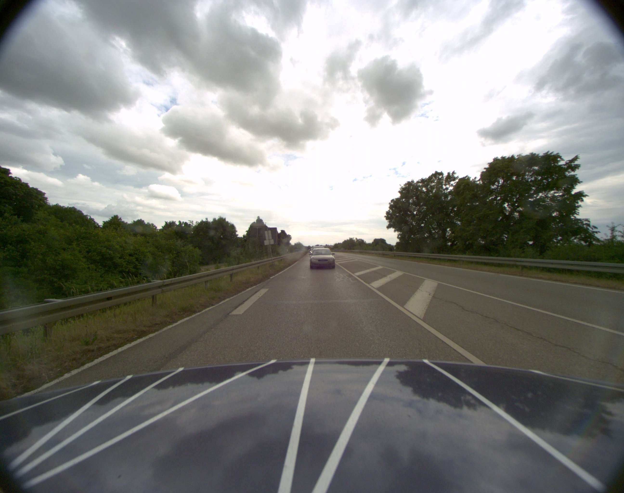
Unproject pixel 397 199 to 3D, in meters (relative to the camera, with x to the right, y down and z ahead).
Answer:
(10.65, -6.23, 27.57)

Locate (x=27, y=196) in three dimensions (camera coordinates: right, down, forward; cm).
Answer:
(-1779, -328, 1364)

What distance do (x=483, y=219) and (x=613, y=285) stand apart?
10.9m

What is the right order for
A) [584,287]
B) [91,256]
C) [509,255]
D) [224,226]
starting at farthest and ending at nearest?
[224,226], [509,255], [91,256], [584,287]

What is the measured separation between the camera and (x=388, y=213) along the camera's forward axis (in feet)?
89.7

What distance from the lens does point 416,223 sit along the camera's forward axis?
2566 cm

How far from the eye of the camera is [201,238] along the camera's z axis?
131 ft

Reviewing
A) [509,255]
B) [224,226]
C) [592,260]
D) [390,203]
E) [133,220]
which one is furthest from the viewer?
[133,220]

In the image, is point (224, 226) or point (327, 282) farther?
point (224, 226)

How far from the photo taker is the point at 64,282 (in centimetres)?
1131

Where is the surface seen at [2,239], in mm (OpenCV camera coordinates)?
(-14214, -450, 10011)

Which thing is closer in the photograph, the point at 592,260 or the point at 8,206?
the point at 592,260

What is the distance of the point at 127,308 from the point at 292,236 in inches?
2626

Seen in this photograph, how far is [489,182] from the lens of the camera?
670 inches

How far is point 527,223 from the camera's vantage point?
49.3ft

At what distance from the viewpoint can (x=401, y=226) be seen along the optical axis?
29662 mm

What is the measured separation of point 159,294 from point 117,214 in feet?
191

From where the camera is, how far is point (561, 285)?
7.92 meters

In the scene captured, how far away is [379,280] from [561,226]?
569 inches

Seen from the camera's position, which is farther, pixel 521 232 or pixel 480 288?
pixel 521 232

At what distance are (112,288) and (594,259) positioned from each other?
24.0 metres

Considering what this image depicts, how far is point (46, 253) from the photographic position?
10.6m

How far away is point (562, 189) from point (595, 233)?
3.66 m
